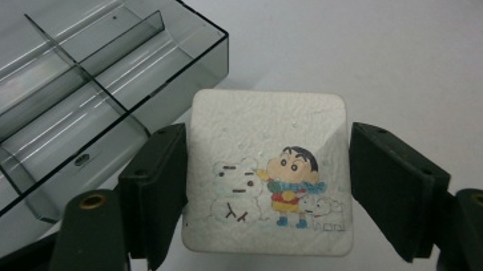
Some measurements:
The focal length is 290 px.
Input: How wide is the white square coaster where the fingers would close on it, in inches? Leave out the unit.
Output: 2
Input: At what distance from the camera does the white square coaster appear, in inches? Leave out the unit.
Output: 3
